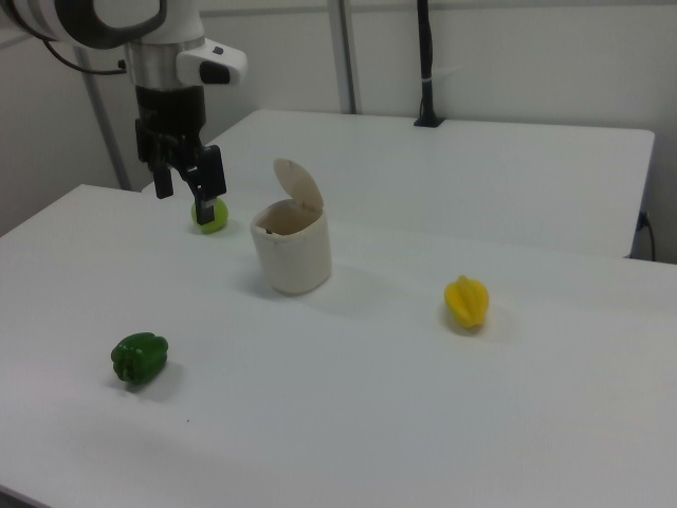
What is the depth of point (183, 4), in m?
0.660
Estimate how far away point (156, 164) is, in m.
0.799
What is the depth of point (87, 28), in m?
0.583
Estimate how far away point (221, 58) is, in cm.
69.0
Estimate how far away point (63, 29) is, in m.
0.583
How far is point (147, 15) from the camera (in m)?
0.614
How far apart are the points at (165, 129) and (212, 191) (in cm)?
8.5
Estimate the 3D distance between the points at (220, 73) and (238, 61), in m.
0.025
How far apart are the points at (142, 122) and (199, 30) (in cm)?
12.4
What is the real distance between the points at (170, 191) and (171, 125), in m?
0.143
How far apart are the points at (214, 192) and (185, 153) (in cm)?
5.4
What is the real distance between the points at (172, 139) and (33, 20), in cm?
19.4
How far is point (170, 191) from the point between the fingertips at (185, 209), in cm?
4.5
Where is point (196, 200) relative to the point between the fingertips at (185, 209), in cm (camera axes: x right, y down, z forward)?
2.5, -0.6, -5.2
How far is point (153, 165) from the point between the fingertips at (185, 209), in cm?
6.6
